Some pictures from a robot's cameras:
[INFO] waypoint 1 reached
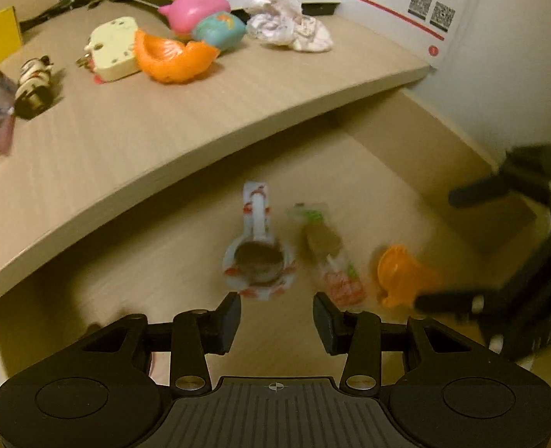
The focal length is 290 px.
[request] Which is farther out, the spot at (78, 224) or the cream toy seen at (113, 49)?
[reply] the cream toy seen at (113, 49)
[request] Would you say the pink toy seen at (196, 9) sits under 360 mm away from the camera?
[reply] yes
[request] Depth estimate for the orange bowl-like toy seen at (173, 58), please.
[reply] 145 mm
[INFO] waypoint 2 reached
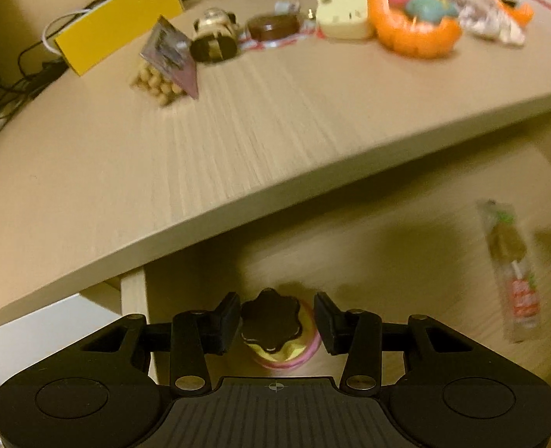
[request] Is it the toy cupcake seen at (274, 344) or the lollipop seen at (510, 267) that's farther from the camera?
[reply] the lollipop
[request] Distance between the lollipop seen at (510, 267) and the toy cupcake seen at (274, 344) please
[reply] 194 mm
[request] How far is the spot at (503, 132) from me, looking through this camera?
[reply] 236 mm
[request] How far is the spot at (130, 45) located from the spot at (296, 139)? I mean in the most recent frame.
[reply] 340 mm
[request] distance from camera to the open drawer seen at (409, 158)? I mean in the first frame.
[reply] 284 mm
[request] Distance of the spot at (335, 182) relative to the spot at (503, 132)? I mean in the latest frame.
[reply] 273 mm
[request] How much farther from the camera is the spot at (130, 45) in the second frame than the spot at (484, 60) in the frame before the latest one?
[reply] 104 mm
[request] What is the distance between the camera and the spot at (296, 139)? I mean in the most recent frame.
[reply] 117 mm
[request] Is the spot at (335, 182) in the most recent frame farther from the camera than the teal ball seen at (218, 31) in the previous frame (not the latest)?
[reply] no
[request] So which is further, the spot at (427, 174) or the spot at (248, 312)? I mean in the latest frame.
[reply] the spot at (427, 174)
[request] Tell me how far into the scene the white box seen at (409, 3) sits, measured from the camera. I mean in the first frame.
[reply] 215 mm
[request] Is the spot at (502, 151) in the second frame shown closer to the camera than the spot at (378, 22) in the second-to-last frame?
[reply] yes
